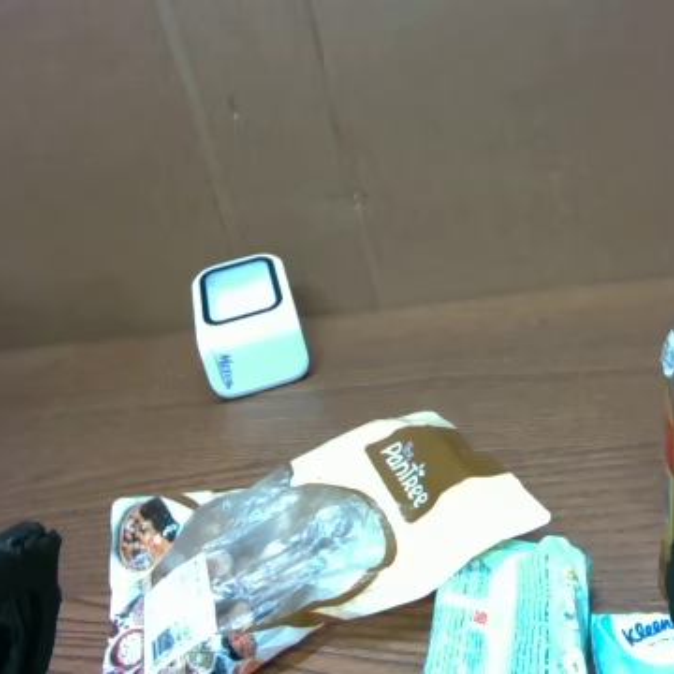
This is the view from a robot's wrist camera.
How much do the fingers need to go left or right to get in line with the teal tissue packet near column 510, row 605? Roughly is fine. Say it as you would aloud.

Right: six centimetres.

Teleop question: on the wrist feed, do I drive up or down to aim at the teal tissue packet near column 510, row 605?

Down.

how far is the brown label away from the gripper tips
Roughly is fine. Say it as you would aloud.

Twenty-six centimetres.

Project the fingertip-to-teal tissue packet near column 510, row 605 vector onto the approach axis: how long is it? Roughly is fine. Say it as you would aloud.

Twelve centimetres.

